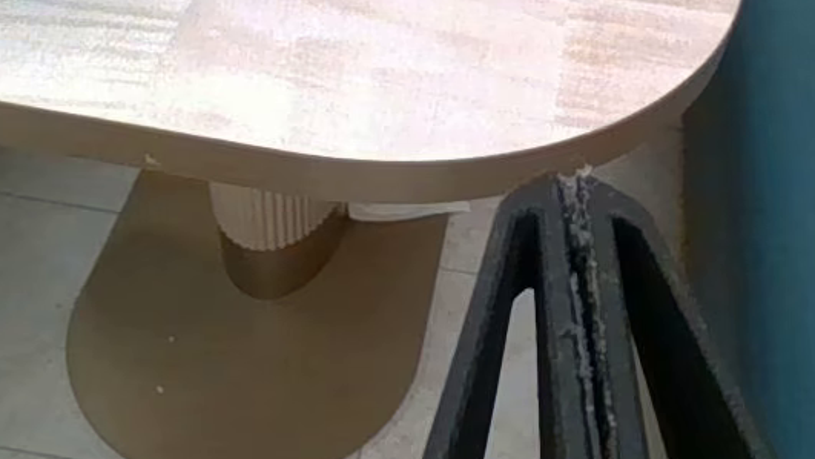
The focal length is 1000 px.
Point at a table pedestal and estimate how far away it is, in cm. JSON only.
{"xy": [237, 384], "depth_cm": 107.6}
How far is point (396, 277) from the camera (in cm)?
118.7
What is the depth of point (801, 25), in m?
0.899
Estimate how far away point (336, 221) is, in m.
1.175
